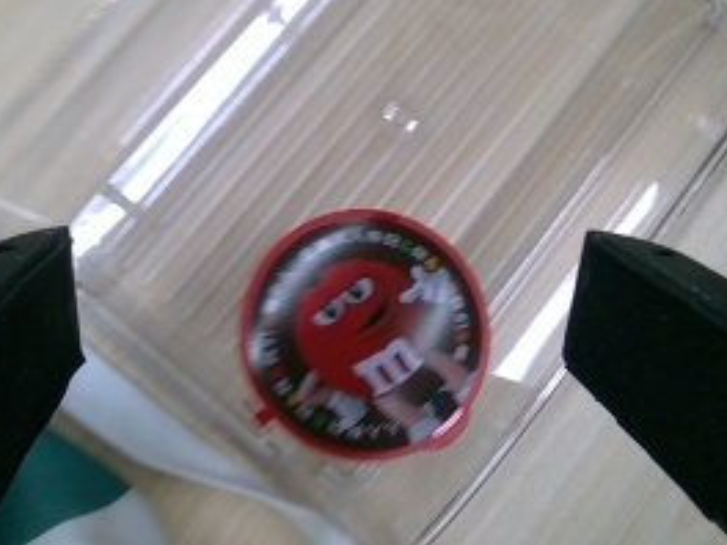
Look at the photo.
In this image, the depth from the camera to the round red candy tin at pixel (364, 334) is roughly 15.7 centimeters.
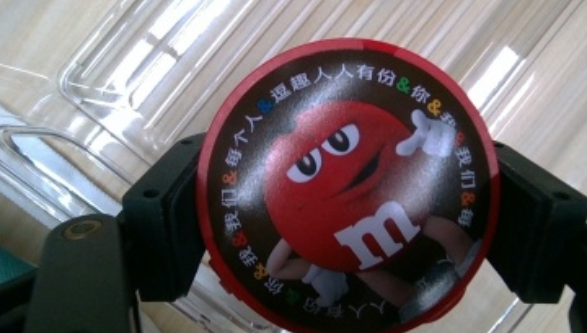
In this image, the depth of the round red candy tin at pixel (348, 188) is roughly 7.3 centimeters.
